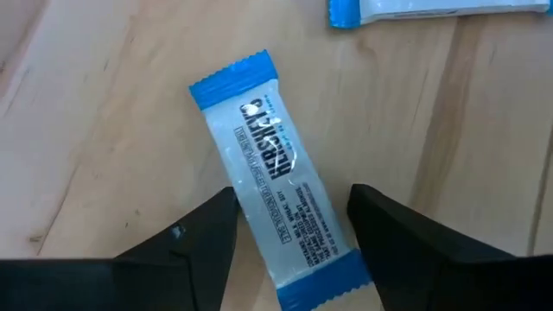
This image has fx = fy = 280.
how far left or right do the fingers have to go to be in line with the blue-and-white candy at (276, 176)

left: 1.0 cm

